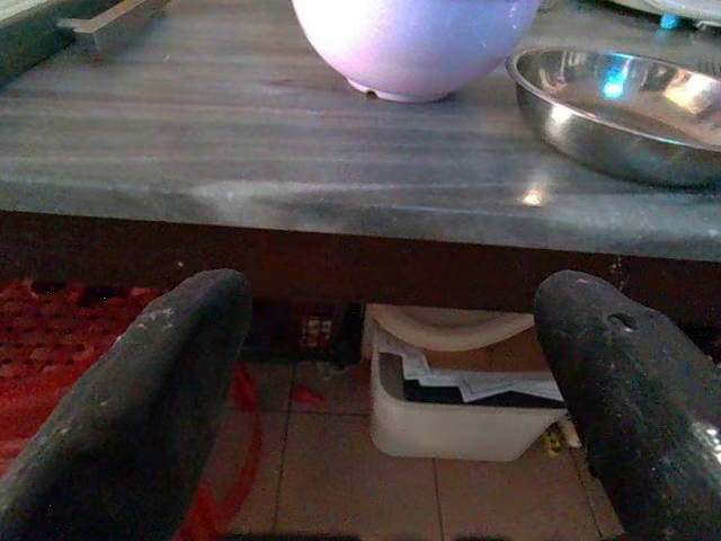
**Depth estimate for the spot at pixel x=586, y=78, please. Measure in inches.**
11 inches.

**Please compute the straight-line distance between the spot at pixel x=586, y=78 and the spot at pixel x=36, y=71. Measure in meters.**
0.34 meters.

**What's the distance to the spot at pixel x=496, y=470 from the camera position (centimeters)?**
84 centimeters.

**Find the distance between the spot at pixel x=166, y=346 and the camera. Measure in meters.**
0.07 meters.

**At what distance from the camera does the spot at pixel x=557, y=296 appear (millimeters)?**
92 millimeters.

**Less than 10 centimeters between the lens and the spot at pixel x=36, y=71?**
Nope.

